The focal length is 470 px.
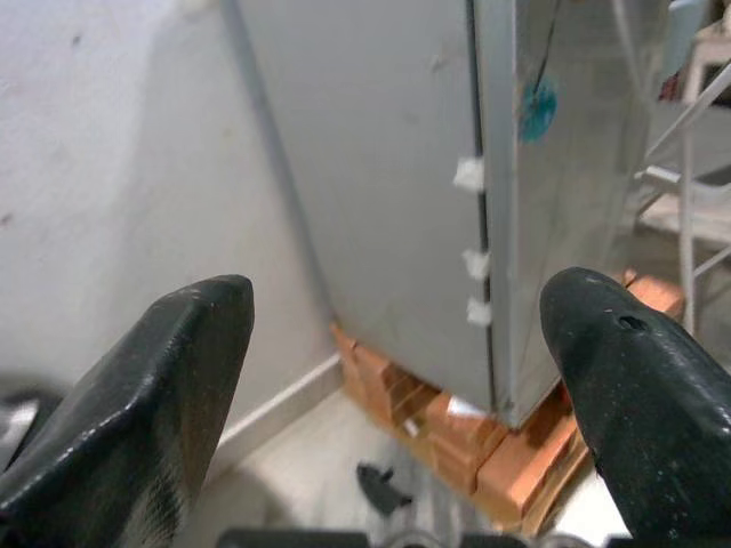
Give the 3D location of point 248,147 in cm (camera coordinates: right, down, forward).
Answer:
(-21.7, -23.2, 84.1)

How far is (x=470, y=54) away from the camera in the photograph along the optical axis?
17.56 inches

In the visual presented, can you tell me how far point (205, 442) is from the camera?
0.255 feet

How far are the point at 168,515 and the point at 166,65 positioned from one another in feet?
2.60

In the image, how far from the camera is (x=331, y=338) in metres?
1.12

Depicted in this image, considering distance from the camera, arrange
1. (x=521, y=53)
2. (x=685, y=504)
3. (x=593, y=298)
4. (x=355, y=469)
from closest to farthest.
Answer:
(x=685, y=504)
(x=593, y=298)
(x=521, y=53)
(x=355, y=469)

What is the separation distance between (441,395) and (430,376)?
0.05 meters

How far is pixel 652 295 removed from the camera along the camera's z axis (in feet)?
3.20

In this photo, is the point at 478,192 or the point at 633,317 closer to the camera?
the point at 633,317

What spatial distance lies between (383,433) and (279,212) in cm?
54.8

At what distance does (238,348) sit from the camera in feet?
0.31

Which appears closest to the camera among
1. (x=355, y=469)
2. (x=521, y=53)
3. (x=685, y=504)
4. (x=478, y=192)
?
(x=685, y=504)

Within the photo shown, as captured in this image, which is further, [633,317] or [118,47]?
[118,47]

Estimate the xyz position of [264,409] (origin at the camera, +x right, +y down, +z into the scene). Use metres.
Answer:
(-0.236, 0.300, 1.058)

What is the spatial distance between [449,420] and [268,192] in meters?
0.54

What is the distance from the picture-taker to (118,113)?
69.7 centimetres

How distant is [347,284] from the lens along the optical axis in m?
0.89

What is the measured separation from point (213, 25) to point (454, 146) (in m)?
0.47

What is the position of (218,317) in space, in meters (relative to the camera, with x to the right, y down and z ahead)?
(-0.026, 0.007, 0.081)

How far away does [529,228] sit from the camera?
0.58 m

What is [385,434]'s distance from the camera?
3.507 feet

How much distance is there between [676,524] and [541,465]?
91.8 centimetres

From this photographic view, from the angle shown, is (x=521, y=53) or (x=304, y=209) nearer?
(x=521, y=53)
